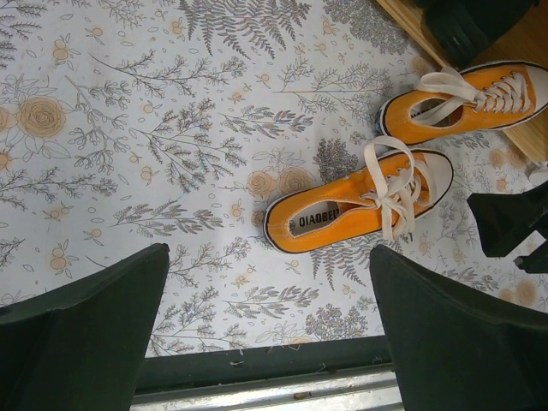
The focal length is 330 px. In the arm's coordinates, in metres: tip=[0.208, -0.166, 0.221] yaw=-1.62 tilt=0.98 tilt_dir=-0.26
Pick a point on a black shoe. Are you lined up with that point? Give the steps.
Black shoe: at (465, 26)
Going straight down, the gripper lands at: (210, 241)
Offset right in the picture ≈ 0.287 m
Offset up in the picture ≈ 0.254 m
Picture right, in the arm's axes = (cos(yaw), sin(yaw)) = (cos(-1.62), sin(-1.62)) = (-0.049, -0.999)
Picture up, in the arm's axes = (-sin(yaw), cos(yaw)) = (0.999, -0.049)
Move = offset right · picture right + offset up · picture up = 0.287 · (-0.049, -0.999) + 0.254 · (0.999, -0.049) = (0.240, -0.299) m
Target = tip + move = (0.208, -0.166) + (0.240, -0.299) = (0.448, -0.465) m
Length of the move = √(0.240² + (-0.299)²) = 0.383 m
Lined up (within 0.02 m)? 0.383 ≥ 0.02, so no
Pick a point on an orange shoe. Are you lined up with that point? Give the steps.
Orange shoe: at (398, 186)
Going straight down, the gripper lands at: (210, 241)
Offset right in the picture ≈ 0.187 m
Offset up in the picture ≈ 0.058 m
Picture right, in the arm's axes = (cos(yaw), sin(yaw)) = (cos(-1.62), sin(-1.62)) = (-0.049, -0.999)
Picture up, in the arm's axes = (-sin(yaw), cos(yaw)) = (0.999, -0.049)
Move = offset right · picture right + offset up · picture up = 0.187 · (-0.049, -0.999) + 0.058 · (0.999, -0.049) = (0.049, -0.190) m
Target = tip + move = (0.208, -0.166) + (0.049, -0.190) = (0.257, -0.356) m
Length of the move = √(0.049² + (-0.190)²) = 0.196 m
Lined up (within 0.02 m)? 0.196 ≥ 0.02, so no
